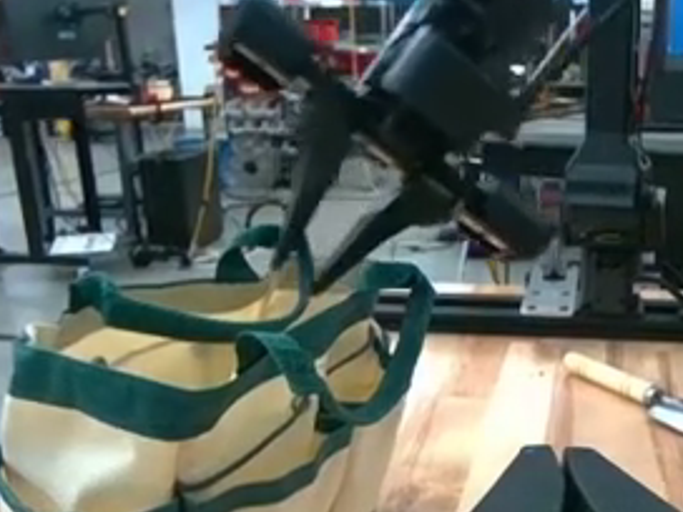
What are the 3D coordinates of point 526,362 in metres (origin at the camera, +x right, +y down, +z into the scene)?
(0.143, 0.082, 0.612)

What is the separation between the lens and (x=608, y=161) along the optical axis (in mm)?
674

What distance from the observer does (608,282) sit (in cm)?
69.5

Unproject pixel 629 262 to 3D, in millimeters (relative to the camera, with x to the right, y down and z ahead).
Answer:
(250, 4, 681)

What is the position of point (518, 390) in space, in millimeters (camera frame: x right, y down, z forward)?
(128, 97, 571)

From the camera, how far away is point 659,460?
46.6 centimetres

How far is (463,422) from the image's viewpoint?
0.53 meters

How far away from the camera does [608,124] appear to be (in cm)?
66.7

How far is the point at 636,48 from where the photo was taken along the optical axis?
2.094 ft

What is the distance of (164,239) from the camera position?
3750 mm

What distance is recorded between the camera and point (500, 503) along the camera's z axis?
0.08m

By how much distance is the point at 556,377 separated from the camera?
583 millimetres
